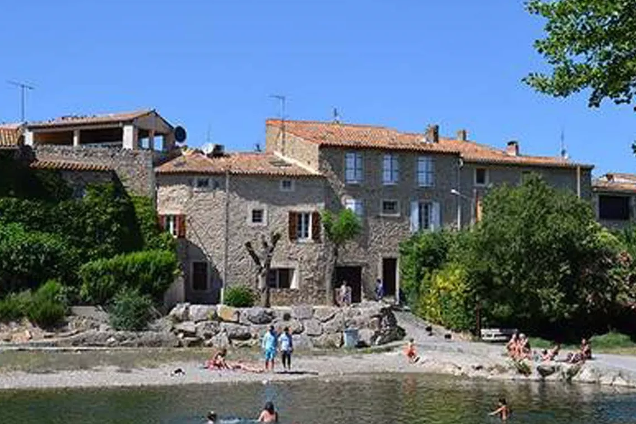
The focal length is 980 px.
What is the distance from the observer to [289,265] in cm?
5670

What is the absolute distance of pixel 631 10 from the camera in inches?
677

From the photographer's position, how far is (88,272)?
4941 centimetres

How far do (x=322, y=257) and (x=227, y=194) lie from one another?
6.65m

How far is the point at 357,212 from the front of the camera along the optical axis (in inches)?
2308

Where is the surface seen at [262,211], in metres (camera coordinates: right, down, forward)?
(-3.20, -0.02, 56.77)

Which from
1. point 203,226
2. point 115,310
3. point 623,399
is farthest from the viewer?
point 203,226

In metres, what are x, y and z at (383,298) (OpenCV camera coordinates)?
(3.90, 5.15, 58.77)

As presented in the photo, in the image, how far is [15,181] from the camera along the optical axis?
5135 cm

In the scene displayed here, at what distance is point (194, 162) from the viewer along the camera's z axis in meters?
57.4

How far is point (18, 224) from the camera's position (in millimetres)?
50588

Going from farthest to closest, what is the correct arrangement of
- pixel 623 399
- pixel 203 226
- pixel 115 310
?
pixel 203 226 > pixel 115 310 > pixel 623 399

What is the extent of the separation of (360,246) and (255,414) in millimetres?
29623

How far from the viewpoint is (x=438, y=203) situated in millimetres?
61003

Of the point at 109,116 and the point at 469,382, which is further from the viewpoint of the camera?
the point at 109,116

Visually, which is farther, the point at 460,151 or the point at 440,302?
the point at 460,151

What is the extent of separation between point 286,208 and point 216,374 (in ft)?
63.2

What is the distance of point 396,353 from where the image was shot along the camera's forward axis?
45.7 meters

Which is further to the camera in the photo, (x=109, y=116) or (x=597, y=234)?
(x=109, y=116)

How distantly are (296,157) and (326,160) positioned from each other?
291 centimetres

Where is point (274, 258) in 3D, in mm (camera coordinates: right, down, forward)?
(-2470, 2673, 56397)

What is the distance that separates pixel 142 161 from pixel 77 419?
28.3 m

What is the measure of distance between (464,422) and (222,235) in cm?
2953
